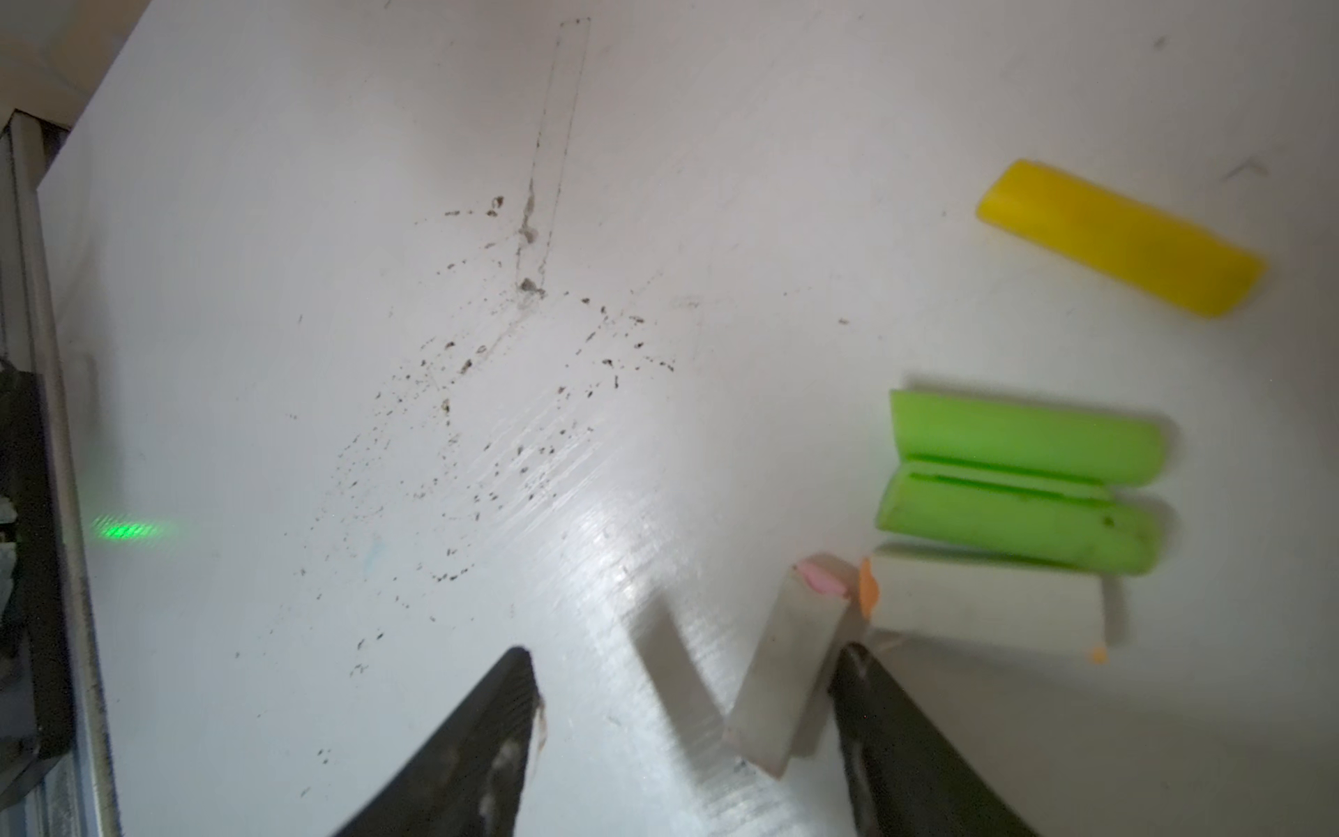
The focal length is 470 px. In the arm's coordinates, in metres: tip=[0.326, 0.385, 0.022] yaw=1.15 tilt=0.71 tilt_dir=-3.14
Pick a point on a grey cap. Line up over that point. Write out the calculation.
Grey cap: at (787, 667)
Spot straight below the gripper: (704, 647)
Error right in the image ~ 0.019 m
Error up in the image ~ -0.001 m
Image right, in the arm's axes = (cos(yaw), sin(yaw)) = (cos(1.15), sin(1.15)) = (0.408, 0.913)
Image up, in the arm's axes = (-sin(yaw), cos(yaw)) = (-0.913, 0.408)
Move = error right * image right + error up * image up = 0.019 * (0.408, 0.913) + (-0.001) * (-0.913, 0.408) = (0.009, 0.017) m
New position = tip + move = (0.326, 0.385) + (0.009, 0.017) = (0.335, 0.402) m
Length of the move = sqrt(0.009**2 + 0.017**2) = 0.019 m
Lined up before the move (within 0.02 m)? 0.019 < 0.02, so yes
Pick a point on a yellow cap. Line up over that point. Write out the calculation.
Yellow cap: at (1120, 236)
Spot straight below the gripper: (704, 647)
Error right in the image ~ 0.082 m
Error up in the image ~ 0.075 m
Image right, in the arm's axes = (cos(yaw), sin(yaw)) = (cos(1.15), sin(1.15)) = (0.408, 0.913)
Image up, in the arm's axes = (-sin(yaw), cos(yaw)) = (-0.913, 0.408)
Move = error right * image right + error up * image up = 0.082 * (0.408, 0.913) + 0.075 * (-0.913, 0.408) = (-0.035, 0.105) m
New position = tip + move = (0.326, 0.385) + (-0.035, 0.105) = (0.291, 0.490) m
Length of the move = sqrt((-0.035)**2 + 0.105**2) = 0.111 m
Lined up before the move (within 0.02 m)? 0.111 >= 0.02, so no
